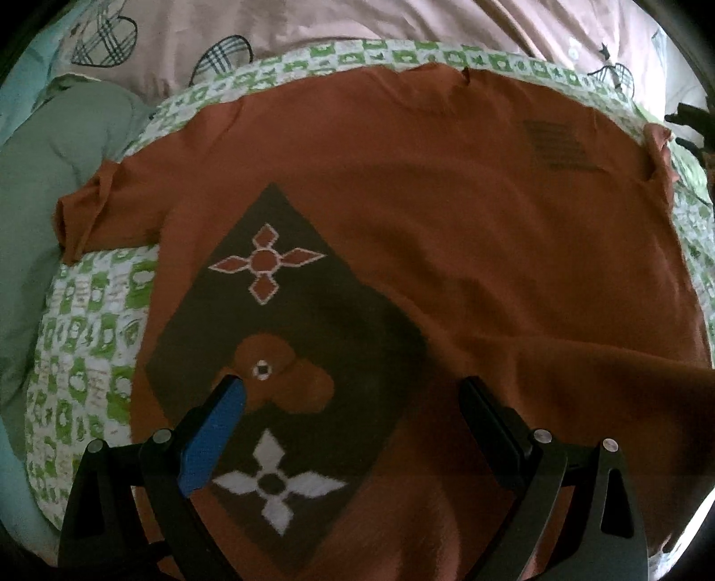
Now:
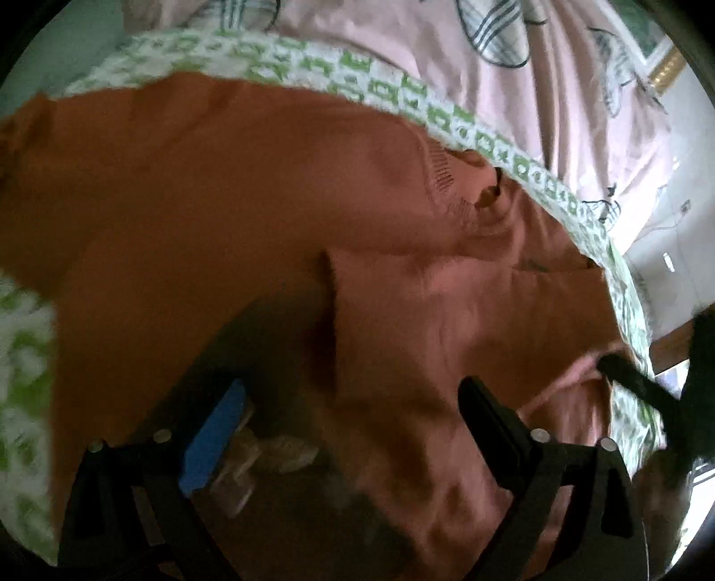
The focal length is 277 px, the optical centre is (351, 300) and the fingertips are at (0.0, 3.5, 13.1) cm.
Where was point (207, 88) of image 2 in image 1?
[225, 111]
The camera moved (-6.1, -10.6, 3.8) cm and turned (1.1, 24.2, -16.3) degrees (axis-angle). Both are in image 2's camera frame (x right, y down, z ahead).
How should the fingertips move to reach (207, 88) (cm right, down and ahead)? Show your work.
In image 1: (225, 111)
Lens distortion: too large to triangulate
Depth by eye ≈ 14.5 cm
Right of the camera ≈ -11.3 cm
Down from the camera ≈ -16.5 cm
Offset = (right, down, depth) − fingertips = (-11.3, -16.5, 14.5) − (0.0, 3.5, 13.1) = (-11.3, -20.0, 1.4) cm
Would closing now pinch that exact spot? no
